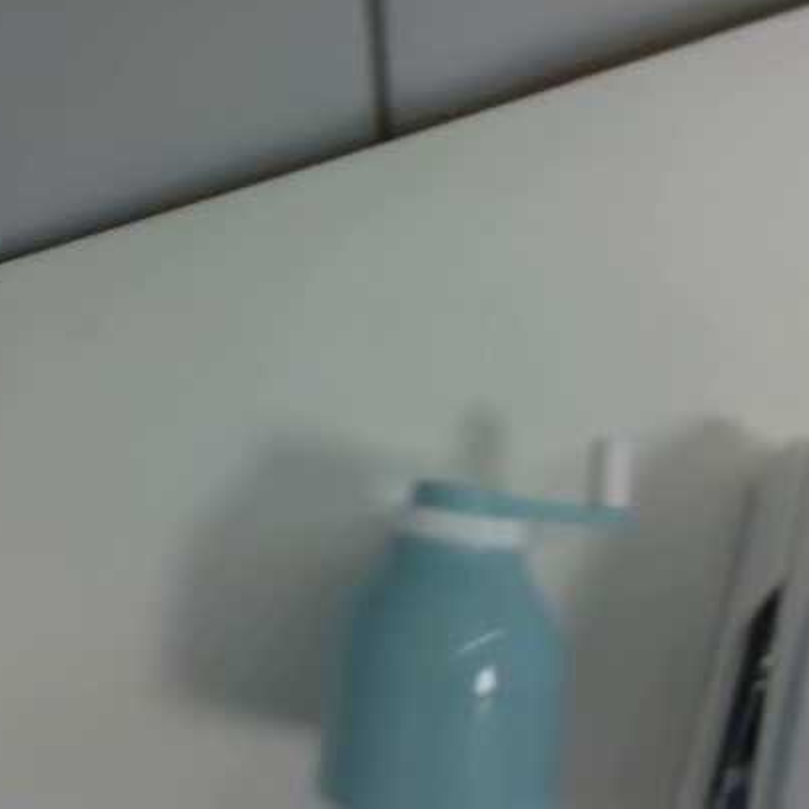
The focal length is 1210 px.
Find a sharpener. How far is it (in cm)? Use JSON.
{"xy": [451, 652], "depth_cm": 29.6}
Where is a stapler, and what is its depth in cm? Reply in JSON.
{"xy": [790, 652], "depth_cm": 31.3}
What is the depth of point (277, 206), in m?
0.41
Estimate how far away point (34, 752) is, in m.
0.39
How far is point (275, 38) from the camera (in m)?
0.32
